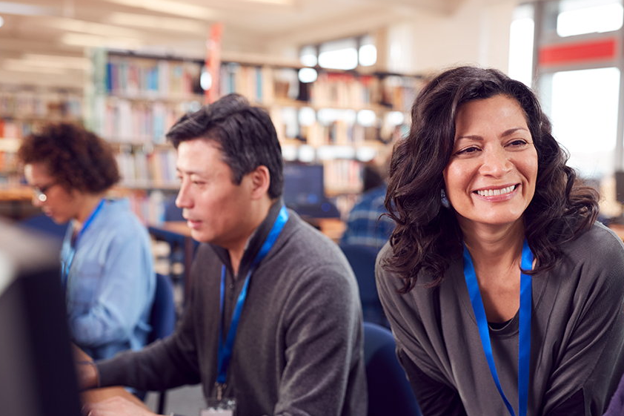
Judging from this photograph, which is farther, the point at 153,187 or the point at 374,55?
the point at 374,55

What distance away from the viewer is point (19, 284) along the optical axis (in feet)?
1.11

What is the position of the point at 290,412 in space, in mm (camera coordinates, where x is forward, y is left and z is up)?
(1231, 41, -399)

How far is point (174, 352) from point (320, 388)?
0.62 m

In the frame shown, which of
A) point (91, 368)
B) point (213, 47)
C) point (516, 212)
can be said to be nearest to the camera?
point (516, 212)

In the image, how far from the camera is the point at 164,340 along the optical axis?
5.74ft

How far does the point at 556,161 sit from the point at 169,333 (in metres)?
1.41

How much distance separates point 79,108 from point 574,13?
10.00 m

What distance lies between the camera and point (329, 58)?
11.7 metres

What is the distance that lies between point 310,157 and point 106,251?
650 centimetres

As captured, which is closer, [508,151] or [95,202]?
[508,151]

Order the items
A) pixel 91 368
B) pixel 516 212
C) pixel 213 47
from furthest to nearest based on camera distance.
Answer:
1. pixel 213 47
2. pixel 91 368
3. pixel 516 212

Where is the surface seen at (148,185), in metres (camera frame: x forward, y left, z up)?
(6.04, 1.50, 0.20)

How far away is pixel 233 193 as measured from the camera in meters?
1.57

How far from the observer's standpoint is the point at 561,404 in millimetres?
1254

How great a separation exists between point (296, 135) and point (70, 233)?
178 inches

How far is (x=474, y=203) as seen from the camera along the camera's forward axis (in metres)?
1.31

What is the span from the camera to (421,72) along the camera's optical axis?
28.9 feet

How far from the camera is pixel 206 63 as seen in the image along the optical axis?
20.2 ft

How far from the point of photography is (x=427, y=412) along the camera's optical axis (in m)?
1.37

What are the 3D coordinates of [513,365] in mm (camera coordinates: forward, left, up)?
(1316, -429, -336)

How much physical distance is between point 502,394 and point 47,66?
15.4m

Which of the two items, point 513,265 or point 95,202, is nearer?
point 513,265
